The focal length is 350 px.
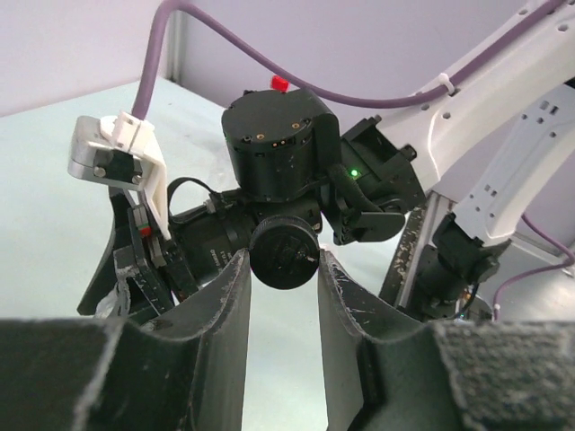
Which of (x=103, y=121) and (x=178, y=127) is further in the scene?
(x=178, y=127)

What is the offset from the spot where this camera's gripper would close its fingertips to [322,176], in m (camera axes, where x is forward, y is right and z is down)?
(0.097, 0.024, -0.047)

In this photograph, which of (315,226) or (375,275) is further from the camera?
(375,275)

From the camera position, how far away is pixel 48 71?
2.120ft

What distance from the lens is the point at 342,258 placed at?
56.3 cm

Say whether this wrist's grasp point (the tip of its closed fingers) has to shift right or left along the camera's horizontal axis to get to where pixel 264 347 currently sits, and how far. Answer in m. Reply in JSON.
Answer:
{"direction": "left", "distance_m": 0.029}

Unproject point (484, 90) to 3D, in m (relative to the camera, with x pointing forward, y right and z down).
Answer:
(0.256, 0.143, -0.094)

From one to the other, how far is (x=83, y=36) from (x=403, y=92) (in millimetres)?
645

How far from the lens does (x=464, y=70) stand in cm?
26.1

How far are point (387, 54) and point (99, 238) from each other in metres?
0.62

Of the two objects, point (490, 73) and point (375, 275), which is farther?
point (375, 275)

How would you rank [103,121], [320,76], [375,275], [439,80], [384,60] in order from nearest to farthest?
[103,121] → [439,80] → [375,275] → [384,60] → [320,76]

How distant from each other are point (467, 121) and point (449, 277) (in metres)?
0.30

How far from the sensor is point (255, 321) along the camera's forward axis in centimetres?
43.8

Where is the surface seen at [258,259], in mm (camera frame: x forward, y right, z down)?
(143, -13, 17)

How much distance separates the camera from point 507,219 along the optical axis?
1.351 ft

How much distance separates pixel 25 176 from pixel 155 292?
0.45m

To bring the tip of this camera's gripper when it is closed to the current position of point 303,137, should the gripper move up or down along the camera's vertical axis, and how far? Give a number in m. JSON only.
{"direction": "up", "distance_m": 0.066}

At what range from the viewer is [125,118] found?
0.19 m

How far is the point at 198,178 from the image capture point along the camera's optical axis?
0.62 meters

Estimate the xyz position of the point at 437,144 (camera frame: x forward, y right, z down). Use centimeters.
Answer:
(26.5, 11.1, -5.6)

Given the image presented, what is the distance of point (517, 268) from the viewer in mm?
667

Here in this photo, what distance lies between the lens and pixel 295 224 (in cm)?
14.0

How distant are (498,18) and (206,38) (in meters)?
0.63

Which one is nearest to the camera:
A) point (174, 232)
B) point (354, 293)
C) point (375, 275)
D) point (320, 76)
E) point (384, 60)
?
point (354, 293)

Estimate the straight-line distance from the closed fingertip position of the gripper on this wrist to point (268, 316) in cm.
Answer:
31.8

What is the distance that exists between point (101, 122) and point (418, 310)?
18.7cm
